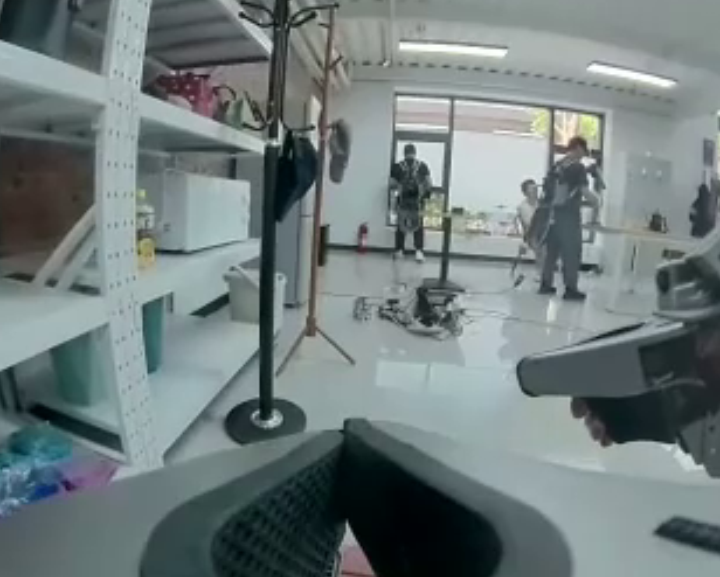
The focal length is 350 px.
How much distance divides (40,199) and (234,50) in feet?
3.190

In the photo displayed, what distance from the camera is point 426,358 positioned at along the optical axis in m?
1.904

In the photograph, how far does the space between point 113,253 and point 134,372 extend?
28.0 centimetres

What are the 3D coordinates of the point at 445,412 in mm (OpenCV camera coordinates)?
(354, 515, 1415)

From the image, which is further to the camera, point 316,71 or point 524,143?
point 524,143

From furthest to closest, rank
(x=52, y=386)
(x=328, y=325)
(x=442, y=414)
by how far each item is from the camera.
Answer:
1. (x=328, y=325)
2. (x=442, y=414)
3. (x=52, y=386)

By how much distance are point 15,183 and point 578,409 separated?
145.3 cm

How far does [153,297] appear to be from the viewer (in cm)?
76.4

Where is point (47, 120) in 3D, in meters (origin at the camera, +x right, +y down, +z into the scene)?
(-0.873, -0.461, 0.709)

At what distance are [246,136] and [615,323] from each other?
3074 mm

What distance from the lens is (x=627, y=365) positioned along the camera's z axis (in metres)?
0.171

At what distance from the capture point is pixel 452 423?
133.4 cm

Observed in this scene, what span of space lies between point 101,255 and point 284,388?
104.6 centimetres

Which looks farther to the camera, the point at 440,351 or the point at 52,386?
the point at 440,351

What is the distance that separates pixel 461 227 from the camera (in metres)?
4.956

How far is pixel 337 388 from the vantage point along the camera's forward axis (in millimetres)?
1537

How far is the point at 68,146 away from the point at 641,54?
4982 mm

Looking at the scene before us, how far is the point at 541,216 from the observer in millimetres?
3322

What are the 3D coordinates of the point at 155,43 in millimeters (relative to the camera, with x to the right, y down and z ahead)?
(-833, -1000, 1107)

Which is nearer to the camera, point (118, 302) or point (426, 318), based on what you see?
point (118, 302)

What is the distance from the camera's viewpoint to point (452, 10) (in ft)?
9.292

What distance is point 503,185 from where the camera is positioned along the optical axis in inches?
184.91

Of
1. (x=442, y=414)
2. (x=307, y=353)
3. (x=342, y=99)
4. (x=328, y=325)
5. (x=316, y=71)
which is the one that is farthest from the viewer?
(x=342, y=99)
